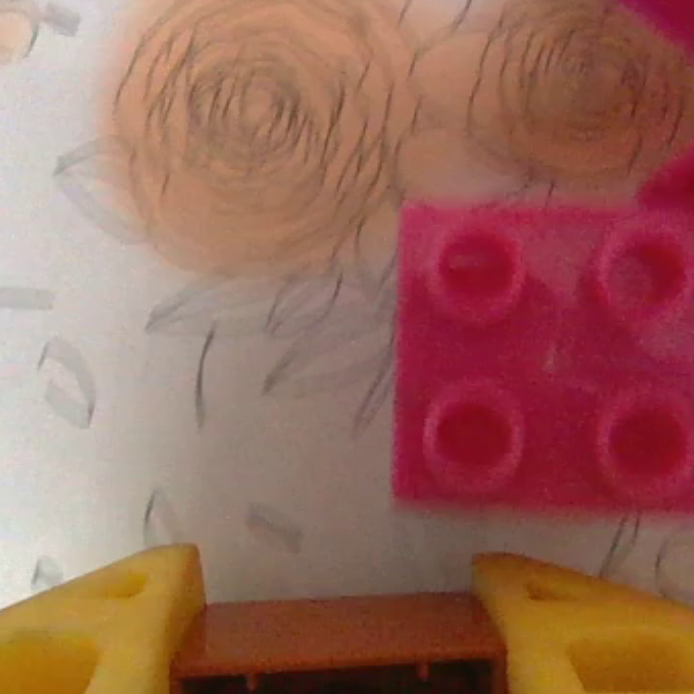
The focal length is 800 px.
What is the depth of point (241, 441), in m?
0.101
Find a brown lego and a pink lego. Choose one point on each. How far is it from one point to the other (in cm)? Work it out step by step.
Brown lego: pixel (354, 686), depth ~ 8.2 cm
Pink lego: pixel (554, 325), depth ~ 7.8 cm
Difference across the image ~ 4.2 cm
Depth difference = 8.2 - 7.8 = 0.4 cm
Distance = sqrt(difference across the image**2 + depth difference**2) = sqrt(4.2**2 + 0.4**2) = 4.2 cm
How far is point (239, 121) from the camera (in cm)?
10.6
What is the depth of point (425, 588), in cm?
9.7
